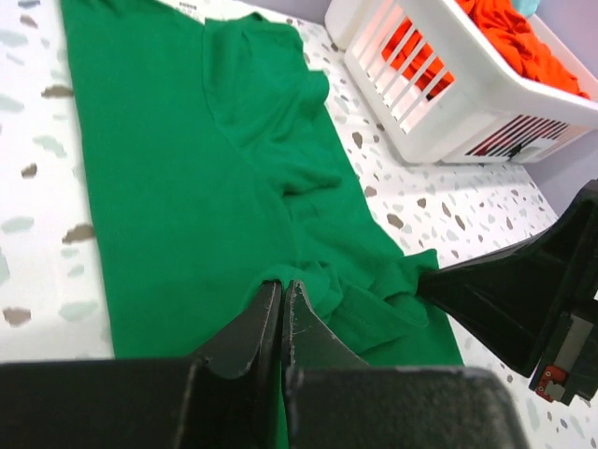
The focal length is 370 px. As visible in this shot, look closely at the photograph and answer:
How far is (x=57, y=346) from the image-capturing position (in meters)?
0.175

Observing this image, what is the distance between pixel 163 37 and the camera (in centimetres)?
31.0

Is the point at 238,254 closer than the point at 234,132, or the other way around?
the point at 238,254

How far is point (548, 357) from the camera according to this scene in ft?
0.550

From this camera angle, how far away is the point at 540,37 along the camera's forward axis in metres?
0.605

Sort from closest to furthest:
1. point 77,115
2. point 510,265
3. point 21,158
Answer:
point 510,265
point 21,158
point 77,115

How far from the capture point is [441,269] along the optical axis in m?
0.231

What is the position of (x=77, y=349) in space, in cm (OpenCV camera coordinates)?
(-11.3, 6.0, 17.8)

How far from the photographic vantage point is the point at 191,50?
0.319 m

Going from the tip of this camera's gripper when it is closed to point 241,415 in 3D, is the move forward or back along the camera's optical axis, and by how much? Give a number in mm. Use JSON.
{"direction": "back", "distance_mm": 97}

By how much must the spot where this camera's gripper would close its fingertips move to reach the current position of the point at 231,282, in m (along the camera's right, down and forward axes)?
(-0.038, 0.009, 0.078)

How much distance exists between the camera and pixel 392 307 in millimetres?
231

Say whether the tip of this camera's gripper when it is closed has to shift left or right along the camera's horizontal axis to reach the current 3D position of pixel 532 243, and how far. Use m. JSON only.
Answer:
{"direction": "right", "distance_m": 0.117}

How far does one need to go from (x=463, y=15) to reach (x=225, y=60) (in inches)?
8.34

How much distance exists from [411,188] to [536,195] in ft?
1.057

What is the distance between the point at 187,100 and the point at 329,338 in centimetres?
25.9

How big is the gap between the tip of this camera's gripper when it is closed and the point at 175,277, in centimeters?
9.4

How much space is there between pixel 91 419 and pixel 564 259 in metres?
0.193

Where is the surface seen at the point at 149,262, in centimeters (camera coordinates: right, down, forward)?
(-9.1, 2.0, 21.2)

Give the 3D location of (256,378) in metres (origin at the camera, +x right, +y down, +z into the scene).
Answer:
(-0.008, 0.023, 0.057)

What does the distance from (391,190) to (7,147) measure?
1.042 ft

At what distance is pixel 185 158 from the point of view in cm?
26.0

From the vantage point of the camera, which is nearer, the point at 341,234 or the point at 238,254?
the point at 238,254

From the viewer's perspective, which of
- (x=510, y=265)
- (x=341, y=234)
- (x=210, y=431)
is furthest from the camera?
(x=341, y=234)

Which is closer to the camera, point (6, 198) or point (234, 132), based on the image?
point (6, 198)

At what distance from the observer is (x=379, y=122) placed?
443 mm

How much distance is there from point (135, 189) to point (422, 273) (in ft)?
0.633
